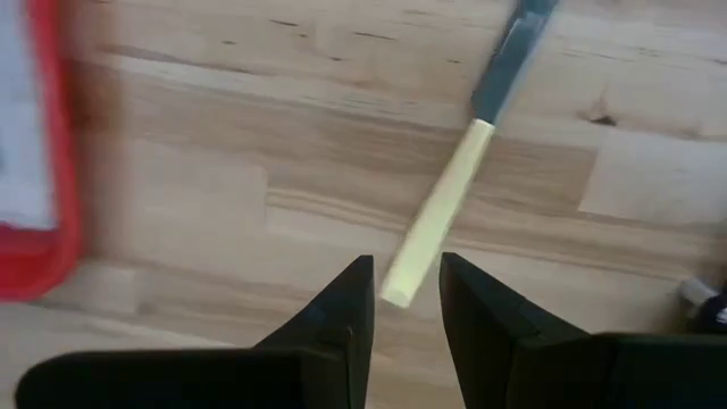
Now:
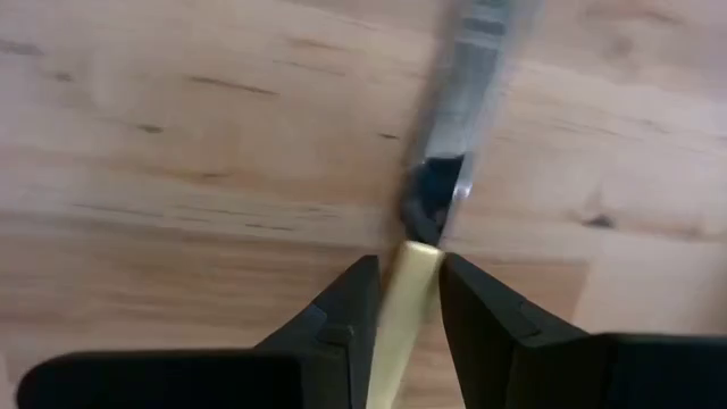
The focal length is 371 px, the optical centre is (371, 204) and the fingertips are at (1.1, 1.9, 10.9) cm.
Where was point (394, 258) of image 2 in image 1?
[460, 133]
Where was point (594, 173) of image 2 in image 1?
[598, 85]
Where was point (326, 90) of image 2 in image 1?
[423, 37]
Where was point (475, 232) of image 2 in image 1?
[515, 121]
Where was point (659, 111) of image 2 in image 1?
[649, 40]
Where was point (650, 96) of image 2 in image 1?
[642, 29]
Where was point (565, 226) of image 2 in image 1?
[577, 122]
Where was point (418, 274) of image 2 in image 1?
[476, 142]
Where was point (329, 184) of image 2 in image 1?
[422, 89]
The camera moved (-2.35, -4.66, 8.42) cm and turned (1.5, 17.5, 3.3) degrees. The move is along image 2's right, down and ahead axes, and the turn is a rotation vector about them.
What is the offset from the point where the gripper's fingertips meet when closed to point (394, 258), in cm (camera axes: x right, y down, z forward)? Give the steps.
Match in image 1: (460, 133)
Lens distortion: small
Corrected for the turn = (460, 133) rotated by (-1.5, -17.5, -3.3) degrees = (341, 143)
Parallax in y = 143 - 258 = -115 px
Pixels from centre = 143 - 204 = -61 px
Depth = (focal length * move down - pixels from centre * move ahead) / parallax = (371 * (-4.66) - (-61) * 8.42) / (-115) = (-1728.86 - (-513.62)) / (-115) = -1215.24 / (-115) = 10.6 cm
Right of the camera = (x - centre x) * depth / focal length = (394 - 371) * 10.6 / 371 = 0.7 cm
Down from the camera = (y - centre y) * depth / focal length = (258 - 204) * 10.6 / 371 = 1.5 cm
From the fingertips = (right, down, depth) - fingertips = (0.7, 1.5, 10.6) - (1.1, 1.9, 10.9) = (-0.4, -0.4, -0.3) cm
Is that point where the fingertips would close? yes
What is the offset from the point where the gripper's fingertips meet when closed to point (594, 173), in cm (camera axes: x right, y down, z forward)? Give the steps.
Match in image 1: (598, 85)
Lens distortion: small
Corrected for the turn = (598, 85) rotated by (-1.5, -17.5, -3.3) degrees = (456, 101)
Parallax in x = 456 - 594 = -138 px
Pixels from centre = 456 - 371 = 85 px
Depth = (focal length * move right - pixels from centre * move ahead) / parallax = (371 * (-2.35) - 85 * 8.42) / (-138) = (-871.85 - 715.7) / (-138) = -1587.55 / (-138) = 11.5 cm
Right of the camera = (x - centre x) * depth / focal length = (594 - 371) * 11.5 / 371 = 6.9 cm
Down from the camera = (y - centre y) * depth / focal length = (173 - 204) * 11.5 / 371 = -1.0 cm
From the fingertips = (right, down, depth) - fingertips = (6.9, -1.0, 11.5) - (1.1, 1.9, 10.9) = (5.8, -2.9, 0.6) cm
Is that point where the fingertips would close? no
